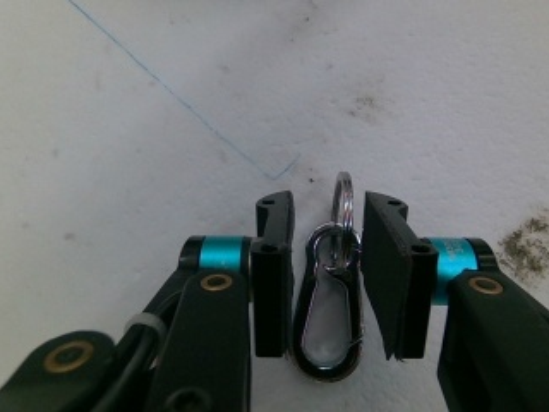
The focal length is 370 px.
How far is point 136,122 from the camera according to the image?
0.136m

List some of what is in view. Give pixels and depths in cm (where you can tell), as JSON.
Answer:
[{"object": "silver carabiner clip", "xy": [331, 258], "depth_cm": 10.2}, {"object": "key ring", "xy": [343, 193]}]

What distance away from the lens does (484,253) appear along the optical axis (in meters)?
0.079

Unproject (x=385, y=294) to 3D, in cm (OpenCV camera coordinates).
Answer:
(2.5, 2.0, 8.3)

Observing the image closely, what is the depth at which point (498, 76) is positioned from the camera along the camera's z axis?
0.430ft

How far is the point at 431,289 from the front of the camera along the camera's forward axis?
7.3 cm

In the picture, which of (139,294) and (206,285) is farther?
(139,294)

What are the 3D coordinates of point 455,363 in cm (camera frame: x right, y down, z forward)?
(3.4, 3.0, 6.9)

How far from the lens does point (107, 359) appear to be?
0.056 meters

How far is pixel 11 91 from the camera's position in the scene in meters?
0.142

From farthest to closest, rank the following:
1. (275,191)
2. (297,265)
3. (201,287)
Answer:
(275,191) > (297,265) > (201,287)

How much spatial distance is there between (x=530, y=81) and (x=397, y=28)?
5.2cm

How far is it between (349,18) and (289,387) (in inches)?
5.21

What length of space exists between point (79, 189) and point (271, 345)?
93 millimetres

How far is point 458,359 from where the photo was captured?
68 millimetres

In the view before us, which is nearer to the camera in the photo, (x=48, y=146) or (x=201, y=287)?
(x=201, y=287)

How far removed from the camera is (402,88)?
0.435ft

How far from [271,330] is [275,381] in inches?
1.95
